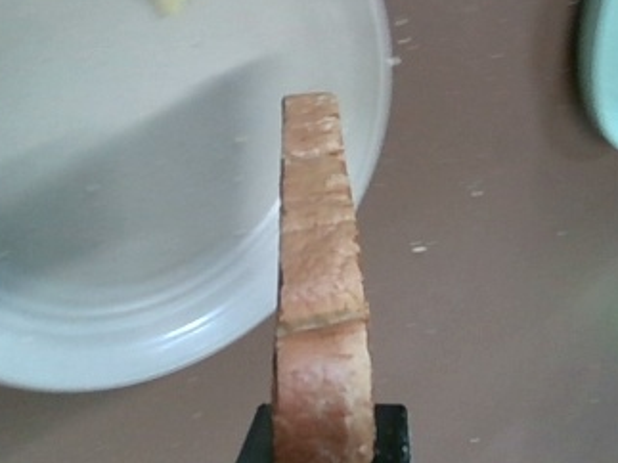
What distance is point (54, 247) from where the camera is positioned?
0.274 meters

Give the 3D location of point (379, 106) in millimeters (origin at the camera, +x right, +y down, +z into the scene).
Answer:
(32, -56, 325)

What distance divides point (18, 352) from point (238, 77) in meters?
0.128

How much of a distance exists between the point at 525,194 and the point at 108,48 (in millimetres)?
302

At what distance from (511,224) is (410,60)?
0.166 m

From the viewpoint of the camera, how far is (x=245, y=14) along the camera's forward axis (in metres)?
0.282

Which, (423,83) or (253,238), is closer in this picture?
(253,238)

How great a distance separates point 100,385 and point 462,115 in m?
0.226

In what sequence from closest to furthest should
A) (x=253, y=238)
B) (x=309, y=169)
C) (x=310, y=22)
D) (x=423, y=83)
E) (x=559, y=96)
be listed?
(x=309, y=169), (x=310, y=22), (x=253, y=238), (x=423, y=83), (x=559, y=96)

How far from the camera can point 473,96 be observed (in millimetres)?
396

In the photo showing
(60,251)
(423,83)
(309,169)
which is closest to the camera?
(309,169)

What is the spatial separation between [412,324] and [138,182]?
0.726 feet

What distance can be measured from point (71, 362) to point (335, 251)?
167mm

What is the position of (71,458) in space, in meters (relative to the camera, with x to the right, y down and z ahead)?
(-0.100, 0.096, 0.334)

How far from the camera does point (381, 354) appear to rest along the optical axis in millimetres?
444

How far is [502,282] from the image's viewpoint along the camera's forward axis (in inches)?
19.54

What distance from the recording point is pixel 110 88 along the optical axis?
0.861 feet

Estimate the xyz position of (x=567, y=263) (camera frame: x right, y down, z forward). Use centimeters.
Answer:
(19.4, 2.4, 54.7)

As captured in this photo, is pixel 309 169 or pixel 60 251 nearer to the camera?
pixel 309 169

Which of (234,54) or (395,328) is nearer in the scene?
(234,54)

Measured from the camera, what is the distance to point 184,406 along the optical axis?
1.188ft

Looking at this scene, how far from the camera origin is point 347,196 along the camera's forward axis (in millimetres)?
175

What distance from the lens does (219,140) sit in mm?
300
